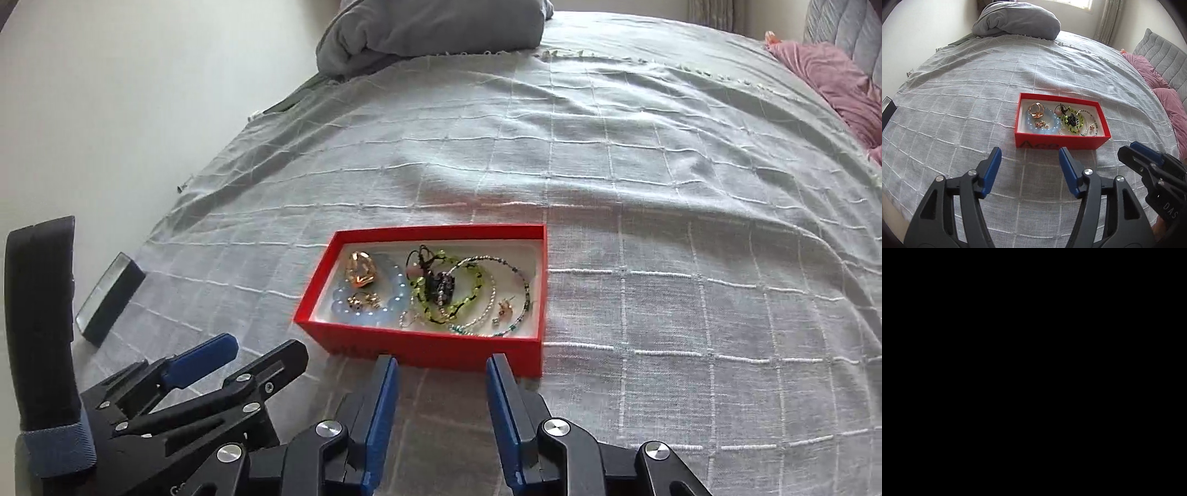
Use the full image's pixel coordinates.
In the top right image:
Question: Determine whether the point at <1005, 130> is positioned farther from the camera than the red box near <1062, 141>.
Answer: yes

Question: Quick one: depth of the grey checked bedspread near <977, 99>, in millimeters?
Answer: 284 mm

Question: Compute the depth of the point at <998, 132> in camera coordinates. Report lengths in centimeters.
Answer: 23.5 cm

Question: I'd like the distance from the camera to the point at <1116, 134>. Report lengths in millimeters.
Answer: 257 mm

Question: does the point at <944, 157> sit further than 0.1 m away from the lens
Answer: yes

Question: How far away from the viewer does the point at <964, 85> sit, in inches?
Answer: 12.3 in

